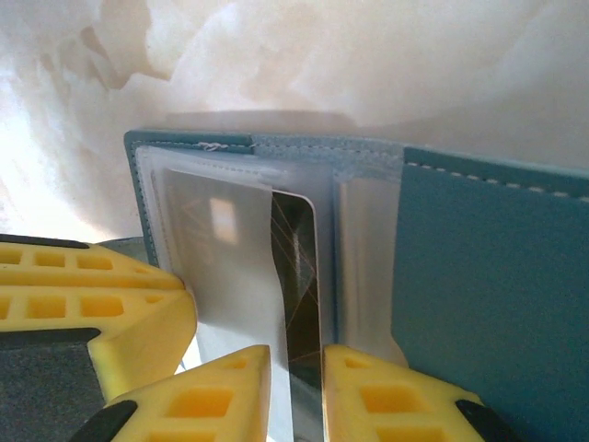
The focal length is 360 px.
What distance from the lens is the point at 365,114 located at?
0.248ft

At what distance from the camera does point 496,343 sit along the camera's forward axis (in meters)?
0.06

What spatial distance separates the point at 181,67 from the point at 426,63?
0.222 ft

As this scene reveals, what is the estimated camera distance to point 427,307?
0.07 m

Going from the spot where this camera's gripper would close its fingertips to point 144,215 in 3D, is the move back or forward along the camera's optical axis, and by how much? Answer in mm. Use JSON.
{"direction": "forward", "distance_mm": 32}

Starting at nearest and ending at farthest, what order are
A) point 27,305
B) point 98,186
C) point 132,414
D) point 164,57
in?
point 132,414
point 27,305
point 164,57
point 98,186

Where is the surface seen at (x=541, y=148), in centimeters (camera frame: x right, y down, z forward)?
(4.1, -1.3, 6.0)

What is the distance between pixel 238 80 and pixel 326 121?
2.7 cm

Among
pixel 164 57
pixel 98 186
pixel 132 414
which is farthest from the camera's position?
pixel 98 186

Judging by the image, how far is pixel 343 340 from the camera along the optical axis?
9.3 cm

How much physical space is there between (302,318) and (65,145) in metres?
0.14

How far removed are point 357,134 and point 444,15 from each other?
2.6 cm

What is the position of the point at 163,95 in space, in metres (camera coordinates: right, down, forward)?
(-0.040, -0.040, 0.110)

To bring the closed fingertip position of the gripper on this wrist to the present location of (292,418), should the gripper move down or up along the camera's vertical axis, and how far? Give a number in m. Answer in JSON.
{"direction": "down", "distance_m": 0.024}

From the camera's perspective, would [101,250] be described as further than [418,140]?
Yes

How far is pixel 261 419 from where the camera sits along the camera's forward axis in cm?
7.5

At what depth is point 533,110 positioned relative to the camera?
59 mm

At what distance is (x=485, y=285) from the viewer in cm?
6.0

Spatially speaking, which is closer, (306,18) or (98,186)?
(306,18)

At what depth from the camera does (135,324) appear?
0.287 ft

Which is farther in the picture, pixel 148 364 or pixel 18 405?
pixel 148 364

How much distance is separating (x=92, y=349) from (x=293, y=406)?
6.0 centimetres

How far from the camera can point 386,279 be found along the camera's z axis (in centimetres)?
7.9

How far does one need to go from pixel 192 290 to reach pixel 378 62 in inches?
3.49

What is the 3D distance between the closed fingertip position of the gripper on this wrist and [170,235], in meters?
0.06

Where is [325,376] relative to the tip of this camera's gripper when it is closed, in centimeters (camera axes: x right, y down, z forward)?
(0.7, 0.1, -0.7)

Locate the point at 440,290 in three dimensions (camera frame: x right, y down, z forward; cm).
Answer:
(2.7, 1.2, 6.7)
